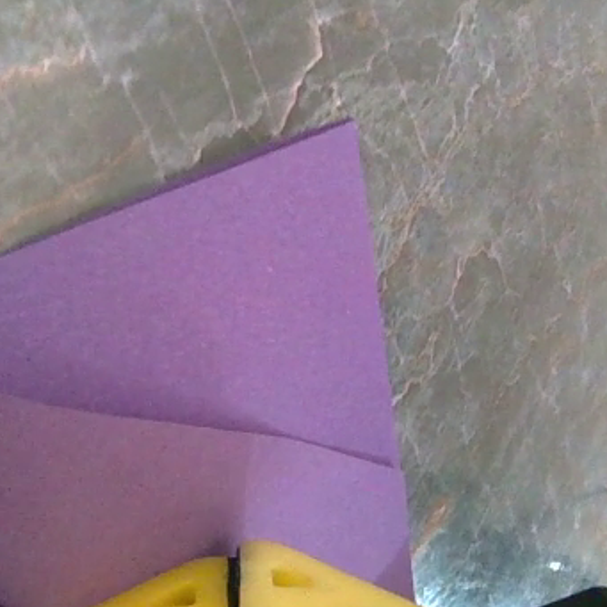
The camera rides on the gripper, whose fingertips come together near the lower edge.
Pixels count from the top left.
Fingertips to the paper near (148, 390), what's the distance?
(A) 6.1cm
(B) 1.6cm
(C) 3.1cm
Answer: (C) 3.1cm
